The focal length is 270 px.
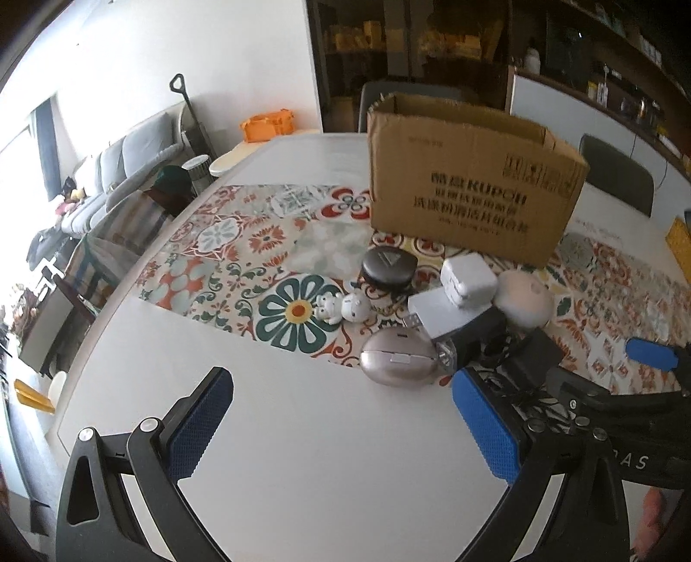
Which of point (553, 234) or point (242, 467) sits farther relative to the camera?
point (553, 234)

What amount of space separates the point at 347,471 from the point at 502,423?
145 mm

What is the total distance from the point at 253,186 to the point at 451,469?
516 mm

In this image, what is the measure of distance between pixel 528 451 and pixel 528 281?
21.9 cm

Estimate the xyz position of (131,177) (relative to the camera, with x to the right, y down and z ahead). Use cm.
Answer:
(-137.9, -76.0, 119.5)

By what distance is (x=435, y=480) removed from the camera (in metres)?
0.155

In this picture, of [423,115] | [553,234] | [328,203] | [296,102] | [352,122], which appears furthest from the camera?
[296,102]

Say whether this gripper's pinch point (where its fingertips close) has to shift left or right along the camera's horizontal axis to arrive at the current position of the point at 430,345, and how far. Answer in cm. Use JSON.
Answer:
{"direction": "right", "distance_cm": 7.2}

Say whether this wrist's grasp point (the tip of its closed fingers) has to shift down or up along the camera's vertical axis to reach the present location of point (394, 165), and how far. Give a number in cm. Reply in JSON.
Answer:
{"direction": "up", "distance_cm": 16.1}

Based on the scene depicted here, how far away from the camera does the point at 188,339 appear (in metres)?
0.253

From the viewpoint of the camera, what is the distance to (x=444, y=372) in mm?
210

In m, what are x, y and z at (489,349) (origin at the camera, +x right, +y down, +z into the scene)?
(0.118, 0.044, 0.187)

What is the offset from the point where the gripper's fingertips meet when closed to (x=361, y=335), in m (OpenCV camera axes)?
(0.017, 0.003, 0.111)

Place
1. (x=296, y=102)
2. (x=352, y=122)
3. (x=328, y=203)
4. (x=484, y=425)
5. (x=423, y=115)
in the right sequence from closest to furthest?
(x=484, y=425), (x=423, y=115), (x=328, y=203), (x=352, y=122), (x=296, y=102)

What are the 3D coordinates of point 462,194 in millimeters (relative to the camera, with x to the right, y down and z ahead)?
(120, -100, 233)

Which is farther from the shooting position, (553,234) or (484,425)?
(553,234)

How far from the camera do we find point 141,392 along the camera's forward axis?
0.213 meters

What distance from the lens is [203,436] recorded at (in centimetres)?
7.6

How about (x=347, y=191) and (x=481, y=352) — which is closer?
(x=481, y=352)

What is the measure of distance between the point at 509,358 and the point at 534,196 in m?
0.156

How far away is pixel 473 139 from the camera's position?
0.607 ft

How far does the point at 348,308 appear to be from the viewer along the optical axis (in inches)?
9.13

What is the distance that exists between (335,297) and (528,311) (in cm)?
18.6

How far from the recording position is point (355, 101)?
1.020 meters

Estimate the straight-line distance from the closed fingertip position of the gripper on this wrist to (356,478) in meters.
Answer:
0.109

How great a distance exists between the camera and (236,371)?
228 mm

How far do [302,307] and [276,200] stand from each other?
0.753ft
